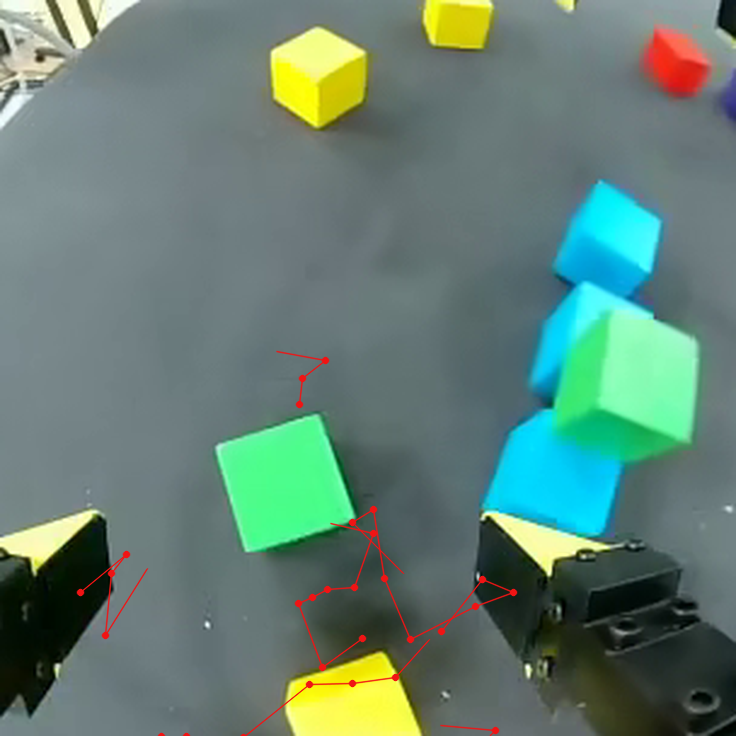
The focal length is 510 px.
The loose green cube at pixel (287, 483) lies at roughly 128 mm from the camera.
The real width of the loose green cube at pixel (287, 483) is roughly 30 mm.
